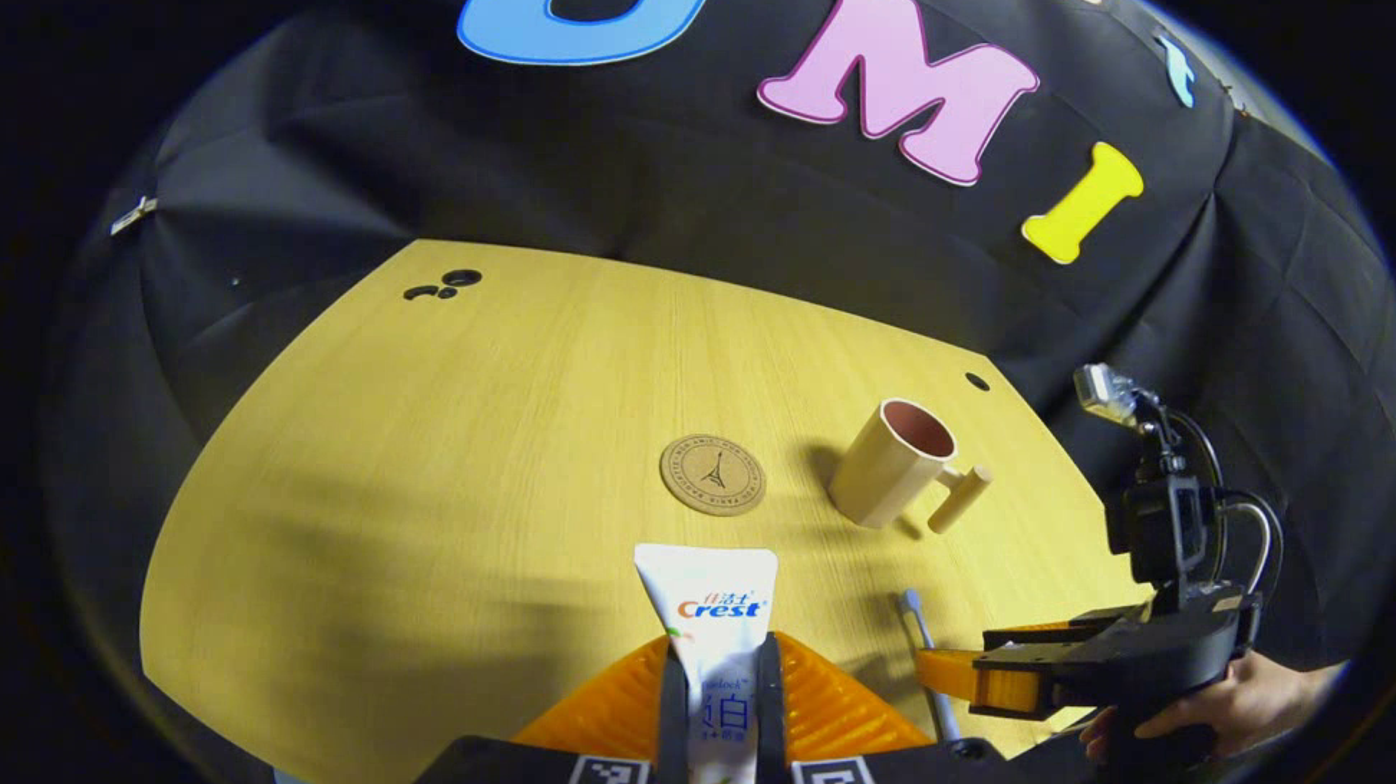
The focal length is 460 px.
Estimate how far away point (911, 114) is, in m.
0.428
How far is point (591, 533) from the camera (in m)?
0.308
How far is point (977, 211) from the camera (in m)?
0.563
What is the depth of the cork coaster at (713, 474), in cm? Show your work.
True size ≈ 9.1 cm
Edges: (661, 475), (764, 475)
Apparent size = 764 - 661 = 103 px
Depth = focal length · true size / apparent size = 460 · 9.1 / 103 = 40.6 cm
